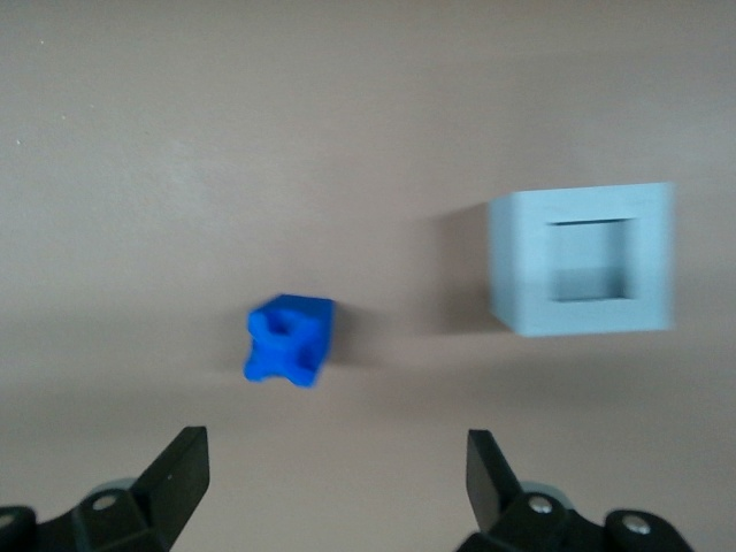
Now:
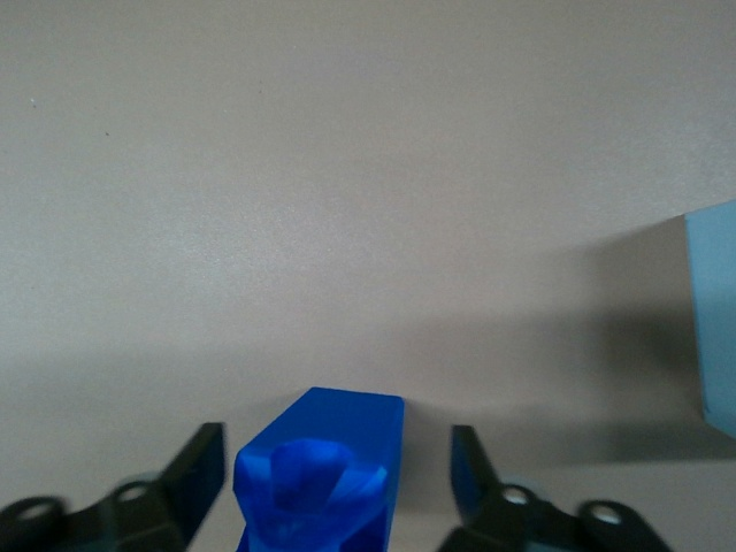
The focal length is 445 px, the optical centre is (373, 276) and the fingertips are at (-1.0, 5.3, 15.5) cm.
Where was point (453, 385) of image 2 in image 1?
[361, 292]
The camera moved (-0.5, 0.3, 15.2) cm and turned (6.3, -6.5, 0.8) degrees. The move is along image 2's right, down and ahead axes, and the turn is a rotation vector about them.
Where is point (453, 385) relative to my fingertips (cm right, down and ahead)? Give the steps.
Same point in image 1: (361, 292)
Lens distortion: small
Without the rotation = (361, 292) rotated by (-6.3, 6.5, -0.8) degrees = (412, 341)
Shift in y = 341 - 385 = -44 px
Pixels from centre = 341 - 276 = 65 px
Depth = (focal length * move down - pixels from centre * move ahead) / shift = (445 * 0.3 - 65 * 15.2) / (-44) = (133.5 - 988) / (-44) = -854.5 / (-44) = 19.4 cm
Right of the camera = (x - centre x) * depth / focal length = (453 - 373) * 19.4 / 445 = 3.5 cm
Down from the camera = (y - centre y) * depth / focal length = (385 - 276) * 19.4 / 445 = 4.8 cm
Offset = (right, down, depth) - fingertips = (3.5, 4.8, 19.4) - (-1.0, 5.3, 15.5) = (4.5, -0.5, 3.9) cm
Between the fingers? no
